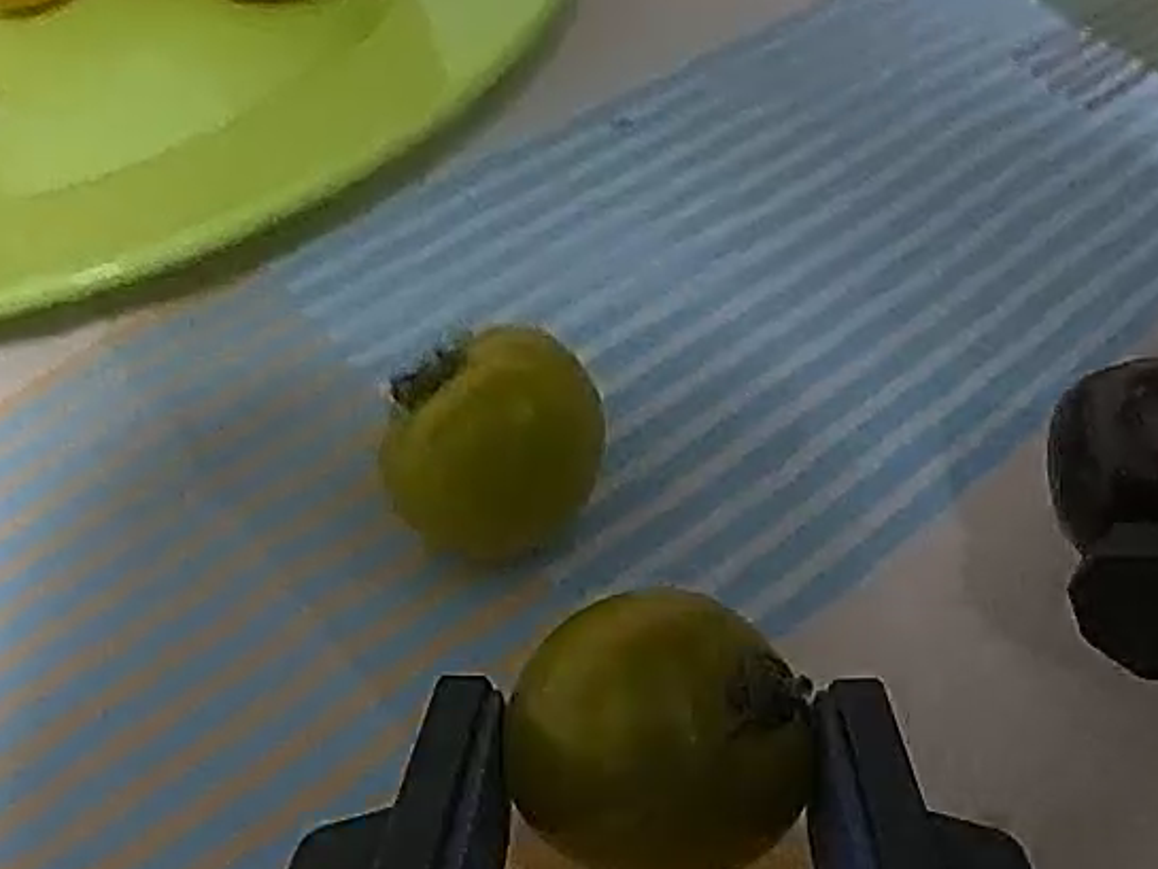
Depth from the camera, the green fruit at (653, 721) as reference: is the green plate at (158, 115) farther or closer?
Farther.

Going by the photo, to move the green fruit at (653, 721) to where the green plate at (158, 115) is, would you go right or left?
Left.

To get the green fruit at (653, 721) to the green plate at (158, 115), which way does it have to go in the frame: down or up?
Up.

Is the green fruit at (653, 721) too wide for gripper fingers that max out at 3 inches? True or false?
False.

